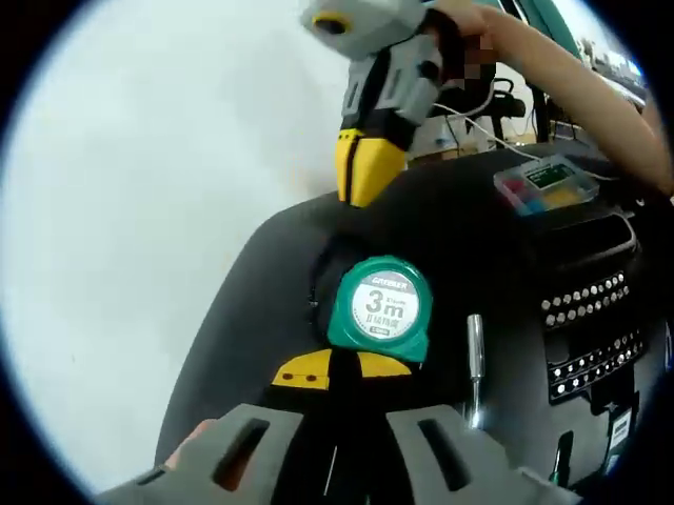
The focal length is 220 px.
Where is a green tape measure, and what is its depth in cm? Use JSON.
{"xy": [384, 299], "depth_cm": 11.8}
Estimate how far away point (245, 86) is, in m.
0.392
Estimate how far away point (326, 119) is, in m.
0.697
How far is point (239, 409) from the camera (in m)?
0.052
